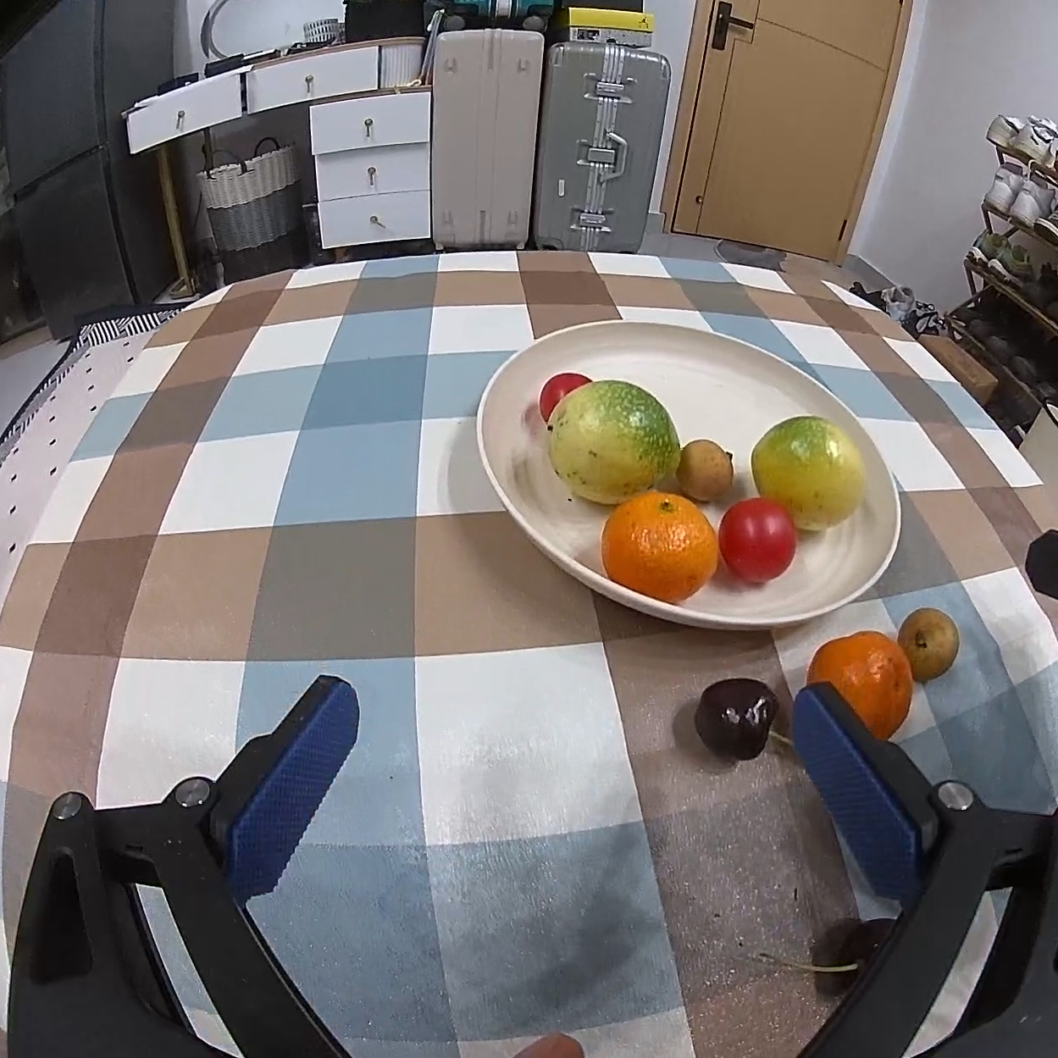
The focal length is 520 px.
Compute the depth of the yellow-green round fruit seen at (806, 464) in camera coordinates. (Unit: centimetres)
21.9 cm
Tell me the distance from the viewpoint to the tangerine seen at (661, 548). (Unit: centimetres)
19.2 cm
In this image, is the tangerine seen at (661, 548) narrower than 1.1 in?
no
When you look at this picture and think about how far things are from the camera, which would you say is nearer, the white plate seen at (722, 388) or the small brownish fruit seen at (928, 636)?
the small brownish fruit
